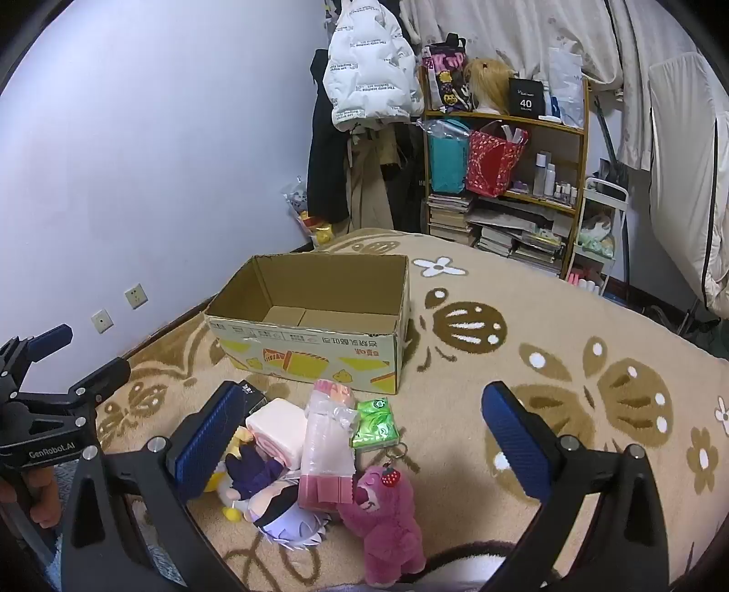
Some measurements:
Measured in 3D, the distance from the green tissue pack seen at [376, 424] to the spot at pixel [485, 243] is 111.9 centimeters.
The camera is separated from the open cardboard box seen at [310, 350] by 30.6 centimeters.
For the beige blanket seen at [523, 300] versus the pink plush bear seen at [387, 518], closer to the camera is the pink plush bear.
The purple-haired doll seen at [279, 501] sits 19.4 centimeters from the camera.
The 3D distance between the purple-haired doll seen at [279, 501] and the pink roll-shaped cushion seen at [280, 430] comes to 7.7 centimeters.
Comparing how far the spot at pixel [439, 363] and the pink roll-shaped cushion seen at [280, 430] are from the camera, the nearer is the pink roll-shaped cushion seen at [280, 430].
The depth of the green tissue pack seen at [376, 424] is 27.6 centimeters.
